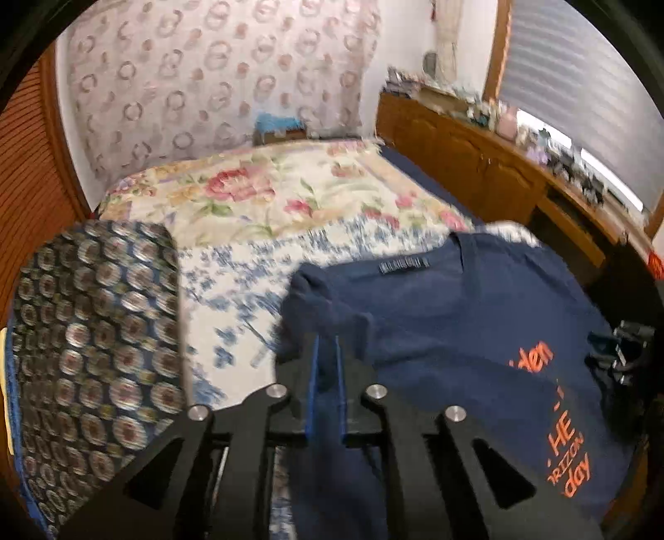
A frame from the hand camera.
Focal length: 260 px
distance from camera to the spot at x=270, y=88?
~139.3 centimeters.

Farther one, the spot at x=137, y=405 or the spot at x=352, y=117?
The spot at x=352, y=117.

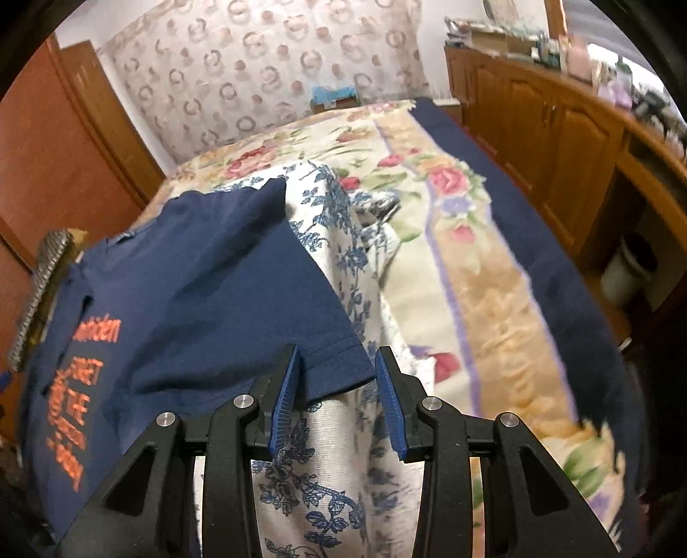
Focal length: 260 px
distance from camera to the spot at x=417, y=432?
~6.8 centimeters.

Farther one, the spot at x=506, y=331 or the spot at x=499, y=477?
The spot at x=506, y=331.

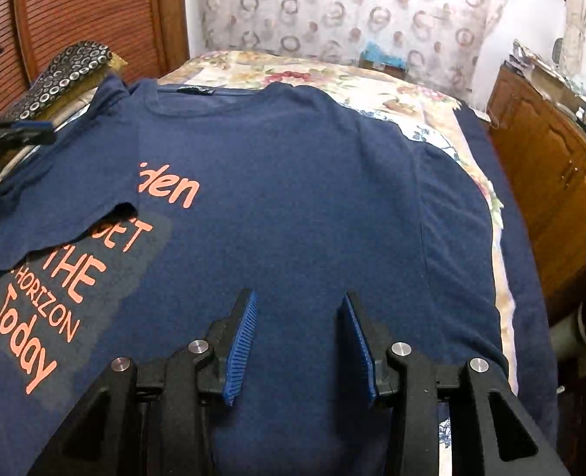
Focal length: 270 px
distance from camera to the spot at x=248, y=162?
~20.0 centimeters.

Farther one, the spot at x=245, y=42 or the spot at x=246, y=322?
The spot at x=245, y=42.

